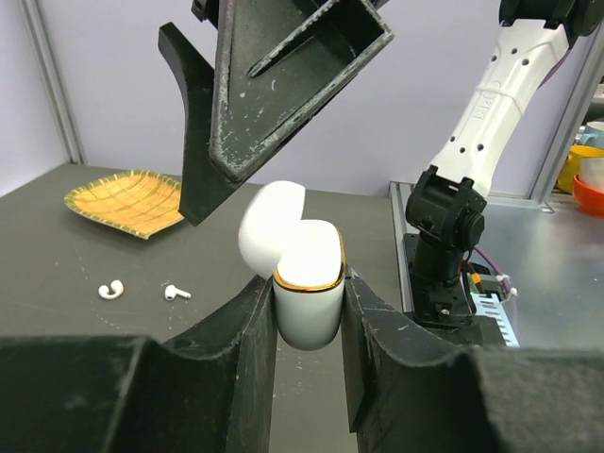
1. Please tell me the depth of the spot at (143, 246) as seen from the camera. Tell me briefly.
553 mm, roughly.
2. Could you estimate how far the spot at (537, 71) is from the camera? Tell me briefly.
398 mm, roughly.
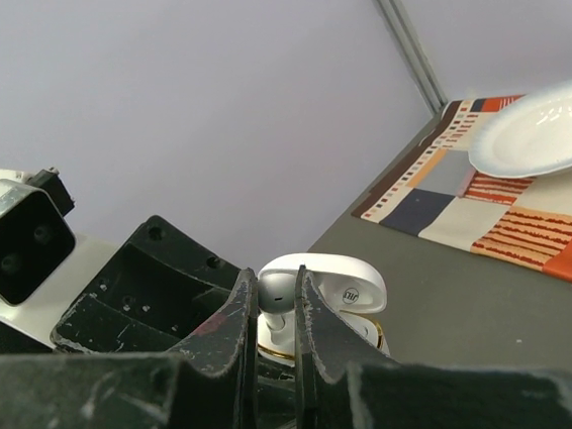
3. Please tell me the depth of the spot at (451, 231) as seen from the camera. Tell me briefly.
537 mm, roughly.
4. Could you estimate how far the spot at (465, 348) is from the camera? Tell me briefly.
403 mm, roughly.
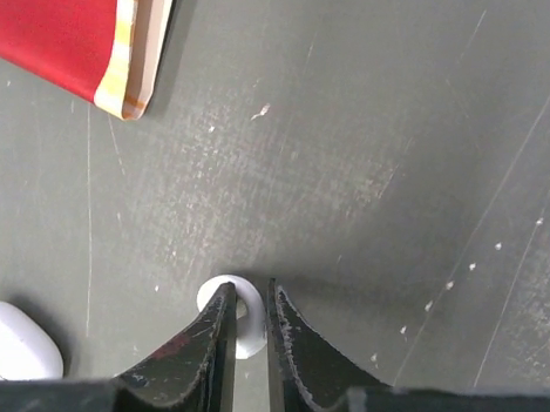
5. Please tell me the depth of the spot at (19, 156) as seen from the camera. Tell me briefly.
195 mm, roughly.
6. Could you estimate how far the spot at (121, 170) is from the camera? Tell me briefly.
174 mm, roughly.
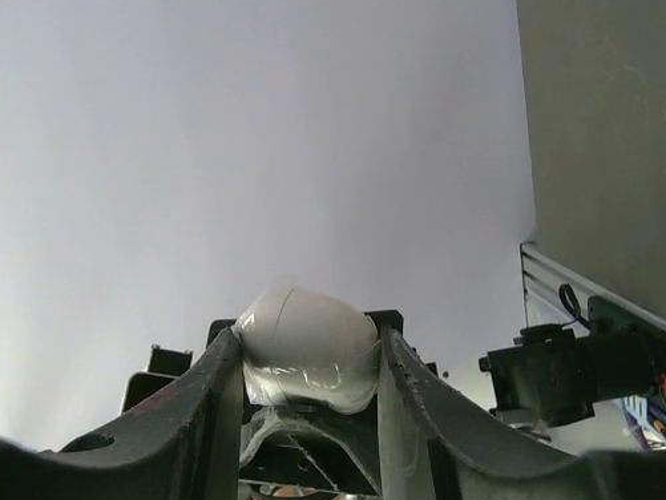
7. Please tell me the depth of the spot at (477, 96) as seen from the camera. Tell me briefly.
722 mm, roughly.
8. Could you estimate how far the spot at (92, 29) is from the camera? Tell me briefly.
686 mm, roughly.
